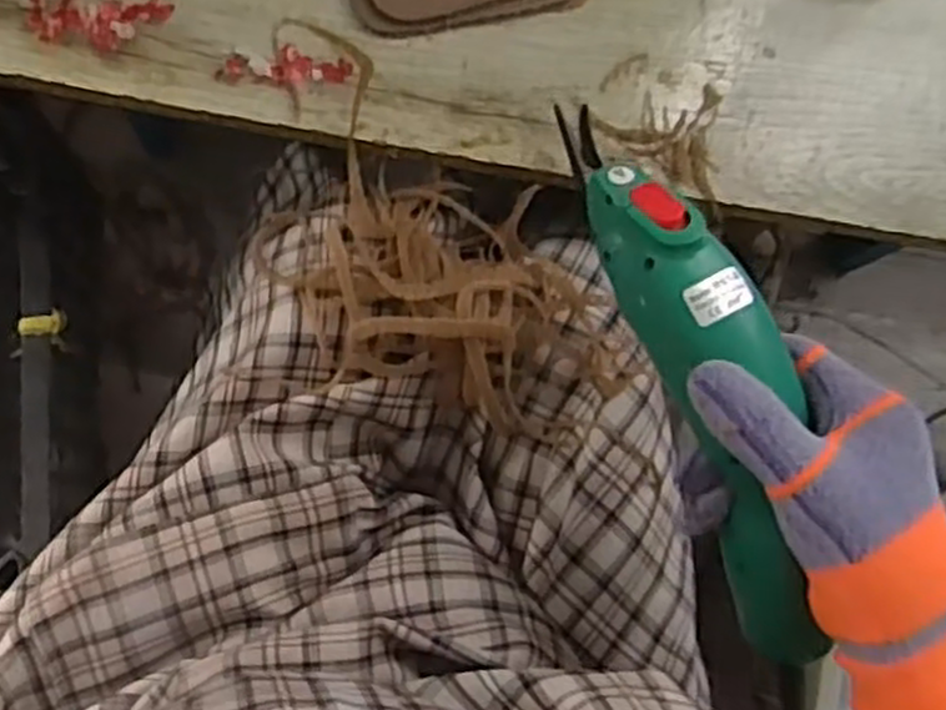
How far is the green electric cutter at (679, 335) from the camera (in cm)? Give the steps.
Edge pixels: (585, 106), (798, 671)
Actual span parallel to the image plane ≈ 24.0 cm
Span in pixels = sqrt((798 - 585)^2 + (671 - 106)^2) = 604 px
Focal length ≈ 940 px
Distance = focal length * actual span / span in pixels = 940 * 24.0 / 604 = 37.4 cm
